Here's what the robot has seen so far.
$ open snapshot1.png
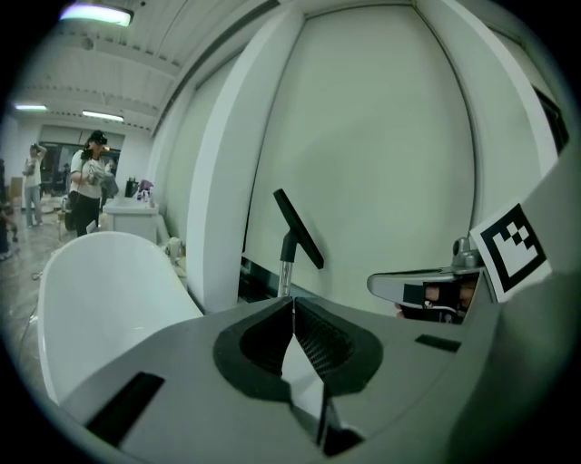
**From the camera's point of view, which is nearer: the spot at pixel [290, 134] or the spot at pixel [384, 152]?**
The spot at pixel [384, 152]

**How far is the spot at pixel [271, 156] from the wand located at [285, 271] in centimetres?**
Approximately 46.2 centimeters

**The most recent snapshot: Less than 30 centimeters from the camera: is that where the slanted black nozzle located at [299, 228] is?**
Nope

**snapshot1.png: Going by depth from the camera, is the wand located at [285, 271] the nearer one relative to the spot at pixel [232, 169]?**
Yep

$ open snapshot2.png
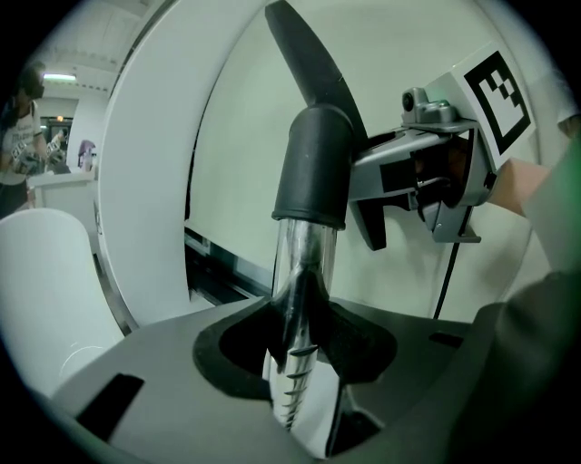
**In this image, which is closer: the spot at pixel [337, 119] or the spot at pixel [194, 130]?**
The spot at pixel [337, 119]

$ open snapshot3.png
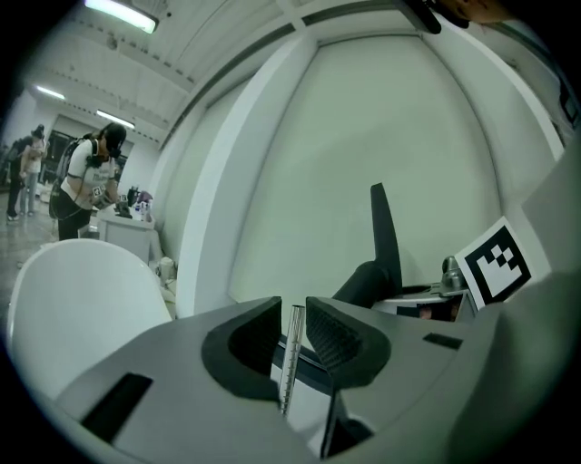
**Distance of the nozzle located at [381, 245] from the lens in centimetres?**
Approximately 15.1 centimeters

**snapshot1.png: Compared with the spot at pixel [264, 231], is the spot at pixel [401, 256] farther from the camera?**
Nope

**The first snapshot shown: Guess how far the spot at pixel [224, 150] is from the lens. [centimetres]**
Approximately 44.1 centimeters

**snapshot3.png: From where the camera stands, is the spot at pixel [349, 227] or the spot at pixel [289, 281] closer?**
The spot at pixel [349, 227]

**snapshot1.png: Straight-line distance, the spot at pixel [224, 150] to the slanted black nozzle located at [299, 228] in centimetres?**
Approximately 40.5 centimeters

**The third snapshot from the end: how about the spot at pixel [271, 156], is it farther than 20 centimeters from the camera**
Yep

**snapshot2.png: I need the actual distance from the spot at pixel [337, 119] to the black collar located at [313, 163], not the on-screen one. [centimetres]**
Approximately 3.3 centimeters

